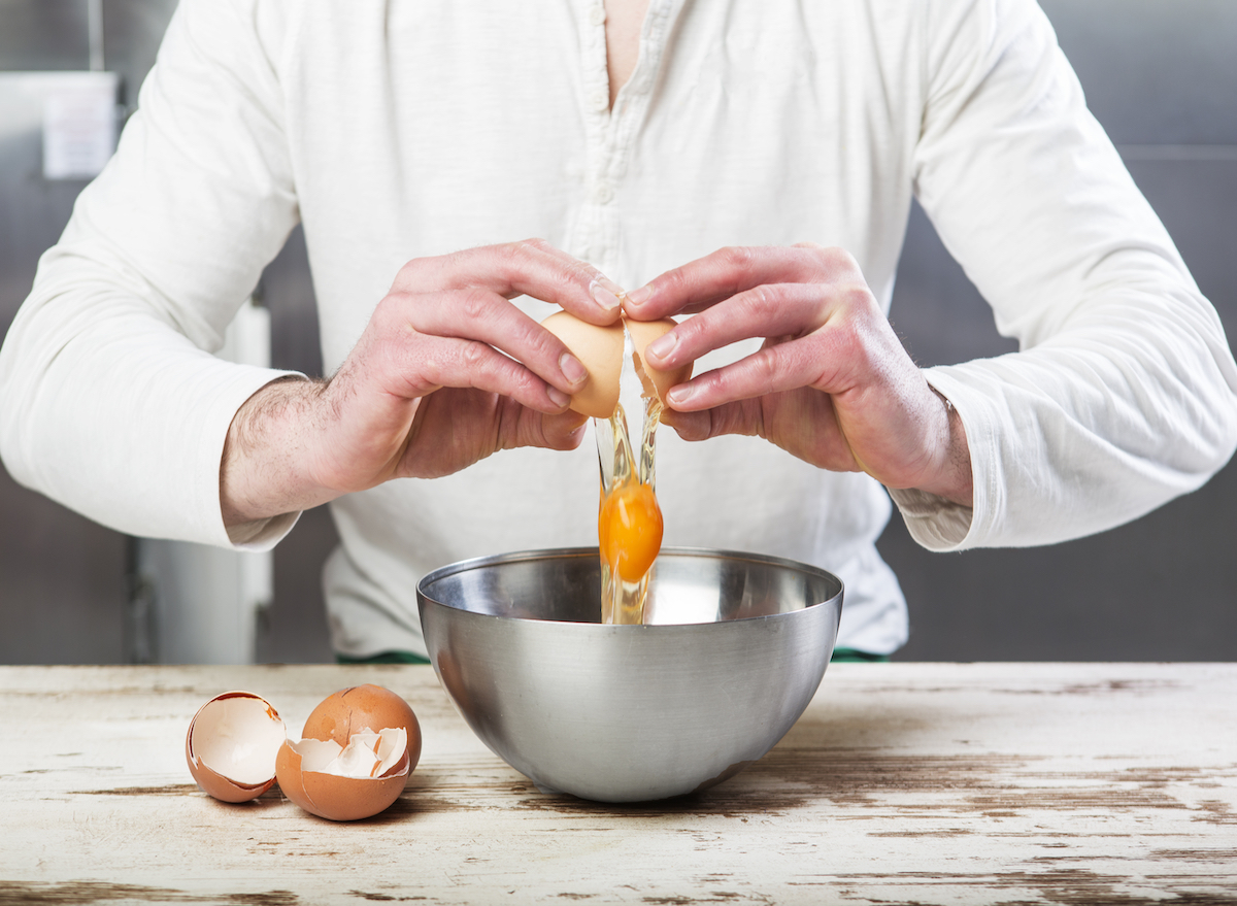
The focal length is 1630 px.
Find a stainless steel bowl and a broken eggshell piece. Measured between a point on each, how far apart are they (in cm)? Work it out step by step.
Stainless steel bowl: at (629, 675), depth ≈ 67.0 cm
Broken eggshell piece: at (345, 774), depth ≈ 70.2 cm
Difference in the image plane ≈ 13.1 cm
Depth difference = 70.2 - 67.0 = 3.2 cm
Distance = sqrt(difference in the image plane^2 + depth difference^2) = sqrt(13.1^2 + 3.2^2) = 13.5 cm
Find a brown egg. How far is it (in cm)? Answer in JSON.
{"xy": [610, 359], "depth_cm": 73.8}
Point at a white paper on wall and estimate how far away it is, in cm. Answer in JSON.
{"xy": [78, 124], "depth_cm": 156.7}
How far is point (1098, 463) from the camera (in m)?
0.894
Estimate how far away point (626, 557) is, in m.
0.757
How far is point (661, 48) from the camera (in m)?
1.004
